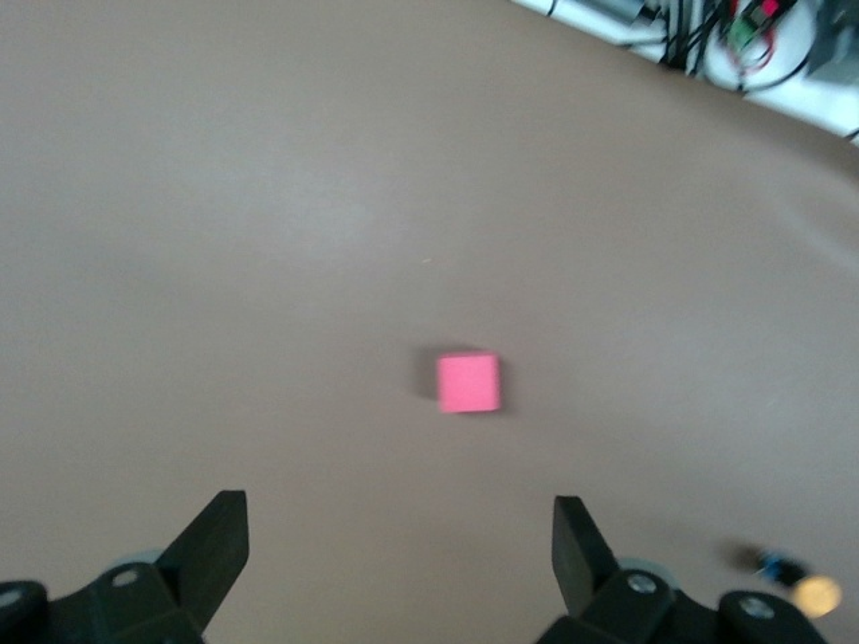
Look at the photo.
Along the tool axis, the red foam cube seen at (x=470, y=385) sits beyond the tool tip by 39.5 cm.
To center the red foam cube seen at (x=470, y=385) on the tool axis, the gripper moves 4.9 cm to the right and 3.5 cm down.
